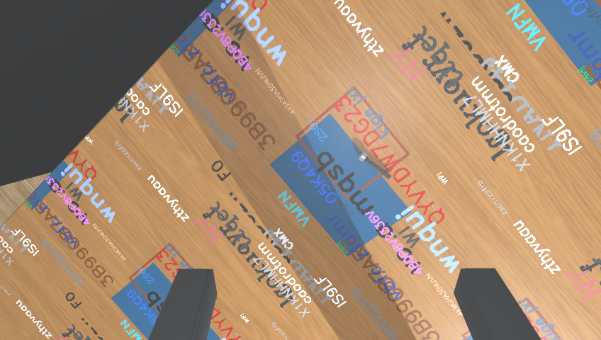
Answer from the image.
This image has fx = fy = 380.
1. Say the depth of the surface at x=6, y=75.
71.3 cm
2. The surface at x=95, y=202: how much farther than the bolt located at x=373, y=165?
7.3 cm
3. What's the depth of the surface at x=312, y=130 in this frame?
38.0 cm
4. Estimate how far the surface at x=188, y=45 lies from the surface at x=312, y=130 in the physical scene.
15.0 cm
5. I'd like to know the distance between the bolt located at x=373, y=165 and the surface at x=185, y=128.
19.8 cm
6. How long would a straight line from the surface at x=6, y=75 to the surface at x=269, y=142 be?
62.4 cm
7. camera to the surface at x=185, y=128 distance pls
40.4 cm
